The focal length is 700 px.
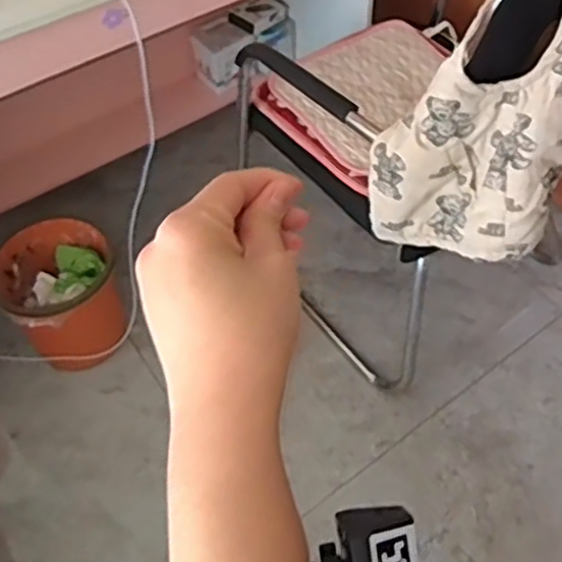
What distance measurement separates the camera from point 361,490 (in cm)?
132.4

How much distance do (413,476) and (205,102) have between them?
100.6 cm

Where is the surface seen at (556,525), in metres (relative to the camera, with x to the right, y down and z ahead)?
(0.498, 0.435, 1.298)

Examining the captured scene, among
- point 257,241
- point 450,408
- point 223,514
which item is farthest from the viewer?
point 450,408

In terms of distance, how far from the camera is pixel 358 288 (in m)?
1.623

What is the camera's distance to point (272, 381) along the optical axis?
27.9 cm

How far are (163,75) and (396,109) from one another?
682 millimetres

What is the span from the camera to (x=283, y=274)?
305mm

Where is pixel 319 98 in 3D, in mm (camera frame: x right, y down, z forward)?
(58, -278, 1033)

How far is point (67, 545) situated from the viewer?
1374mm

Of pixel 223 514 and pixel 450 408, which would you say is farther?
pixel 450 408

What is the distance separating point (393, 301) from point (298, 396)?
0.337m

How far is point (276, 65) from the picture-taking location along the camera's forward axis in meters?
1.098

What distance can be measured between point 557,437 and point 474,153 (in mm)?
723

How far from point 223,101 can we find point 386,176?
909mm

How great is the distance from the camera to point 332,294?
157.7 cm

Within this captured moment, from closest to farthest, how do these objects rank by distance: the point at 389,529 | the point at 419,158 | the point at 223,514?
the point at 223,514 → the point at 389,529 → the point at 419,158

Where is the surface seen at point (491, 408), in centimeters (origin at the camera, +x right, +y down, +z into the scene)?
(42.2, 25.1, 142.1)

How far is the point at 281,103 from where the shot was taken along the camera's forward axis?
1.290 metres

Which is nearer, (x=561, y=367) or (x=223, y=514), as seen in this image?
(x=223, y=514)

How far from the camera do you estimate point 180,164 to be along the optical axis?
1.767 metres

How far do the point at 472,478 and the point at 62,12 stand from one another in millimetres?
1077
